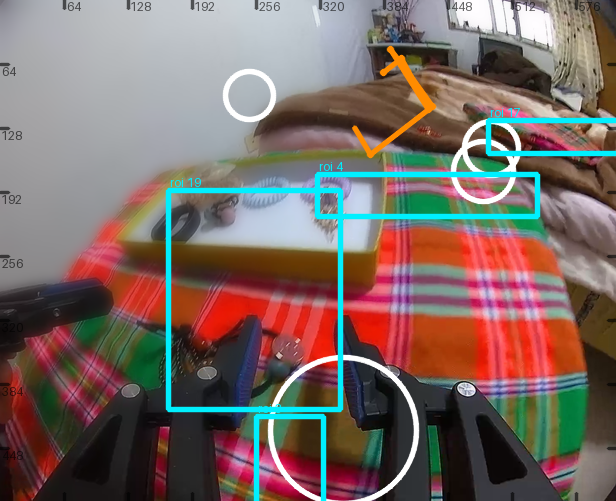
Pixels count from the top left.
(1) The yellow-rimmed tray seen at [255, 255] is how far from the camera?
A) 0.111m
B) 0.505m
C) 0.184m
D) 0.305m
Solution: C
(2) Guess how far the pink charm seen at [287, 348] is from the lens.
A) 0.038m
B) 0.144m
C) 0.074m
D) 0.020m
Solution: B
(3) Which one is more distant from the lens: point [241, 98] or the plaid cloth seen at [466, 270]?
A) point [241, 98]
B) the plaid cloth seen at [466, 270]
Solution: A
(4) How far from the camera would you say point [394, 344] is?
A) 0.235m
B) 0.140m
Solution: B
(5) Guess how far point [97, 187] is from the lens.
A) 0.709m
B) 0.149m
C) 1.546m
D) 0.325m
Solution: A
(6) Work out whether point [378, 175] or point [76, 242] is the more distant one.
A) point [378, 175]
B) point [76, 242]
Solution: B
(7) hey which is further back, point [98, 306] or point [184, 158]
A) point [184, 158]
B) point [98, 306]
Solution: A
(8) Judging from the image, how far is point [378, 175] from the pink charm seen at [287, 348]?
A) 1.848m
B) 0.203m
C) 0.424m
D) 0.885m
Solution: B
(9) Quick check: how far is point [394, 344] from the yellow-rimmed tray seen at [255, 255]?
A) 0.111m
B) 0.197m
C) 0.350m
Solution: A
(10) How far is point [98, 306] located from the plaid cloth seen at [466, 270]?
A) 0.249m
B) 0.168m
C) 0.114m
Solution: A
